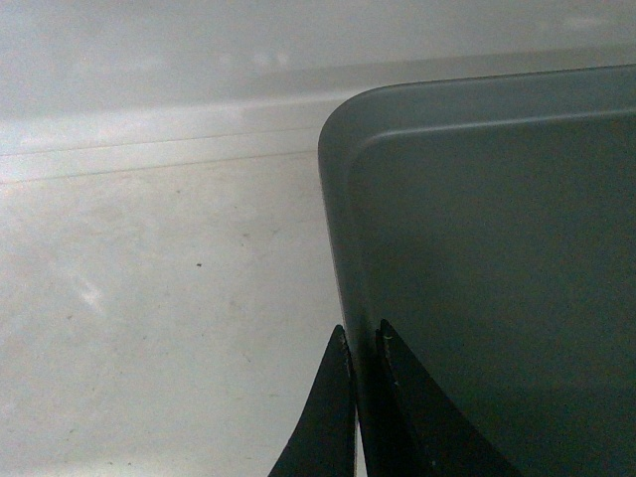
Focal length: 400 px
Measure how far pixel [549, 339] and pixel [432, 257] are from each other.
1. 18 millimeters
2. 154 millimeters
3. 37 millimeters
4. 76 millimeters
Answer: 3
How far back from the lens is pixel [549, 339]?
1. 166 millimeters
2. 103 millimeters
Answer: 2
in the picture how much farther away pixel [299, 133] is than pixel [432, 257]
1. 197 millimeters
2. 281 millimeters
Answer: 1
From this vantage point, how far off is pixel [137, 403]?
1. 822 millimeters
2. 402 millimeters
3. 96 millimeters
4. 197 millimeters
Answer: 4
